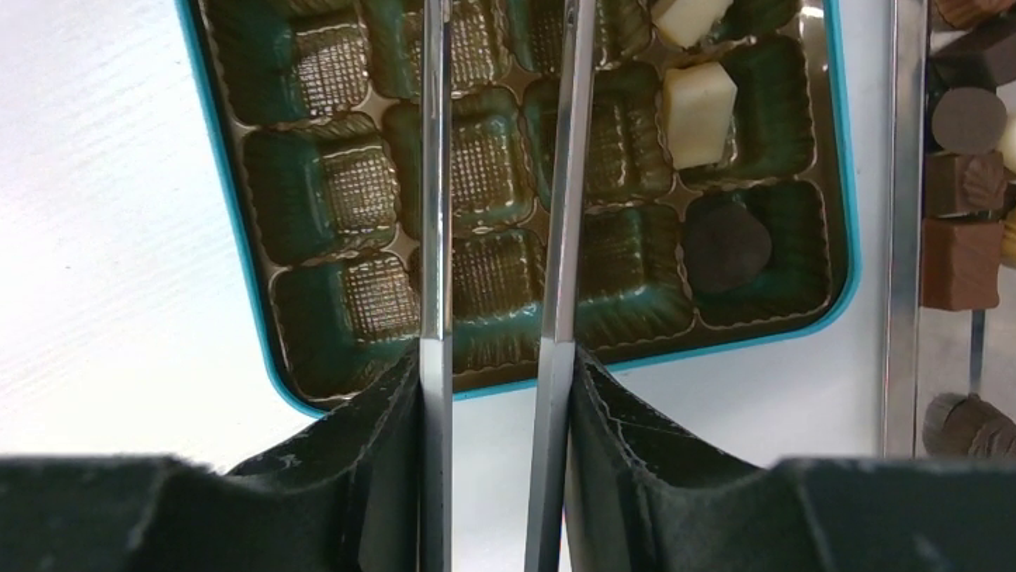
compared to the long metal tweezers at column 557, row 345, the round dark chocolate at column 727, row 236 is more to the right in this shot.
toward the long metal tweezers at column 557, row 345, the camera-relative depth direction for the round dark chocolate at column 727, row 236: closer
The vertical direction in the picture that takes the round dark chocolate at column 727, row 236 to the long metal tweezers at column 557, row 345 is down.
